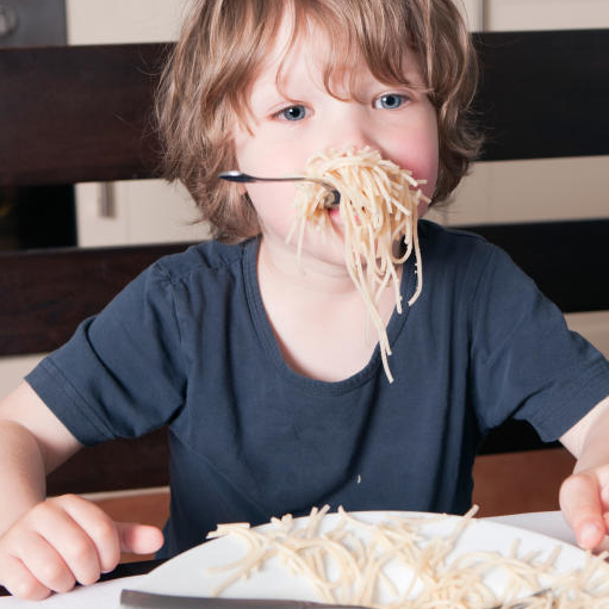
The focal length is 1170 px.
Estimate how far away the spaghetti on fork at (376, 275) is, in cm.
84.3
